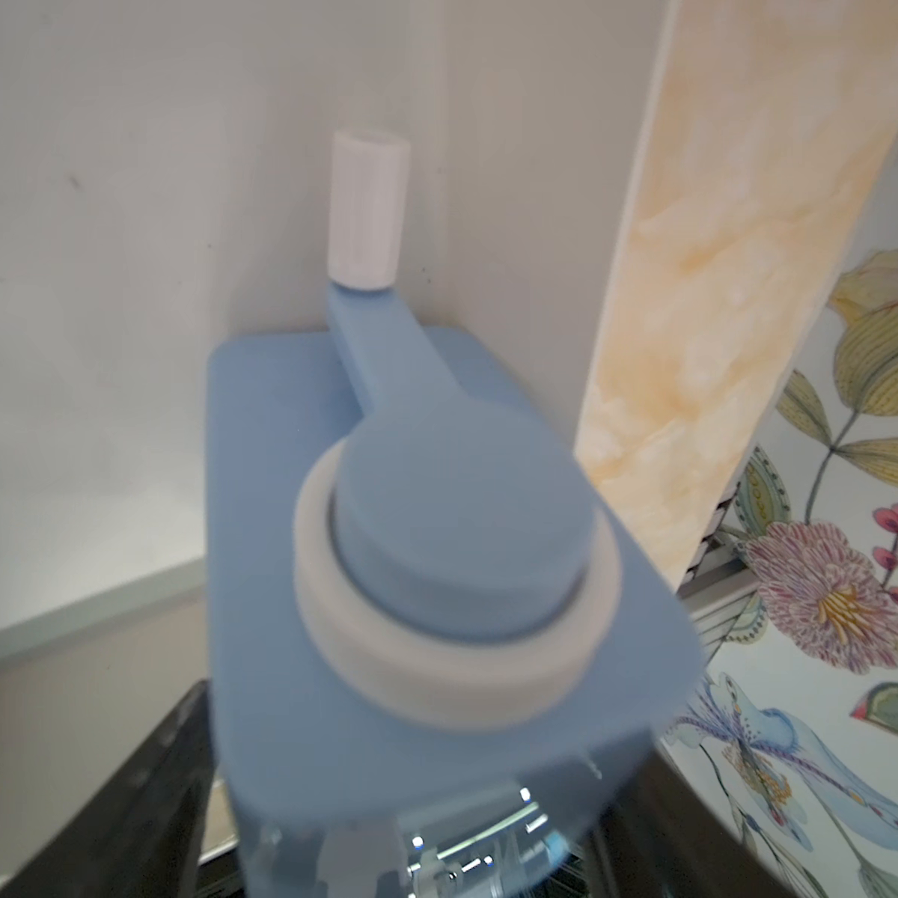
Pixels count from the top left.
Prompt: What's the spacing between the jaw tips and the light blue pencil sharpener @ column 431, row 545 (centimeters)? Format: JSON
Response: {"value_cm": 6.5}

